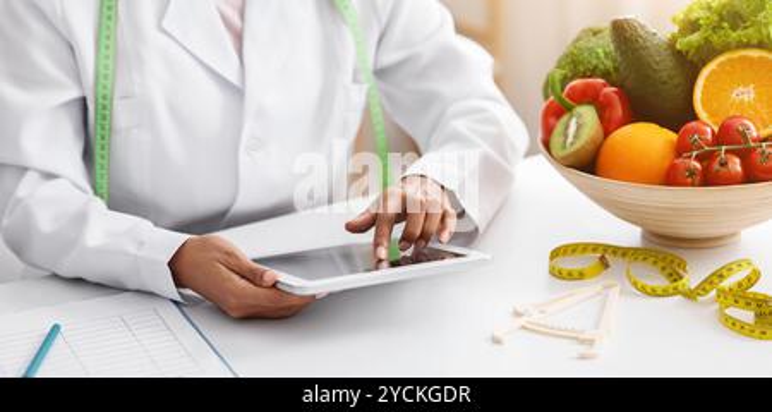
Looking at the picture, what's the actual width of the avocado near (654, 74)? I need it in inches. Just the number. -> 2.6
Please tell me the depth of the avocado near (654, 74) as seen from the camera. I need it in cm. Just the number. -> 156.2
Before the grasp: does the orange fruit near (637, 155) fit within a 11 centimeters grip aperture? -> yes
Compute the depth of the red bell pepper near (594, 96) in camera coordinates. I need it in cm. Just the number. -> 159.4
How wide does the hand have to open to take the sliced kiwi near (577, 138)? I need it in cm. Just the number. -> 4.6
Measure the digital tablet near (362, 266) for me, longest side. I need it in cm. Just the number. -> 21.3
